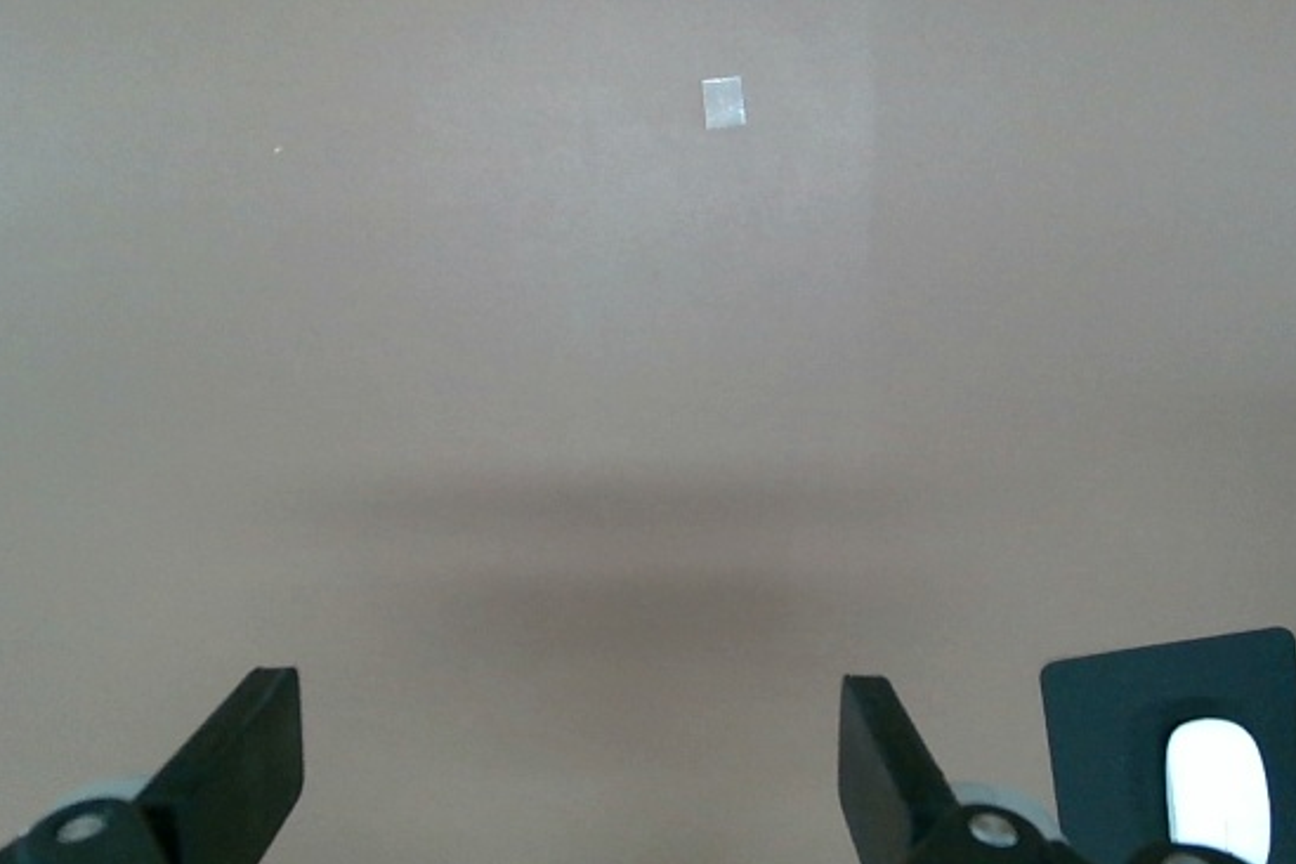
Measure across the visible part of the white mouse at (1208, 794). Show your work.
Real size ~ 6.1 cm
Edges: (1167, 794), (1268, 794)
Size in pixels = 1268 - 1167 = 101 px
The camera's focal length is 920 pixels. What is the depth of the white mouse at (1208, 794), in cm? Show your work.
Distance from the camera = focal length * real size / size in pixels = 920 * 6.1 / 101 = 55.6 cm
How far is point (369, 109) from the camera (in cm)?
56.3
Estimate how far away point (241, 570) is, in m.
0.59
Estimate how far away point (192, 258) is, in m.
0.57
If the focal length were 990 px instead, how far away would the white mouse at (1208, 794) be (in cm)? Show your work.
Distance from the camera = focal length * real size / size in pixels = 990 * 6.1 / 101 = 59.8 cm
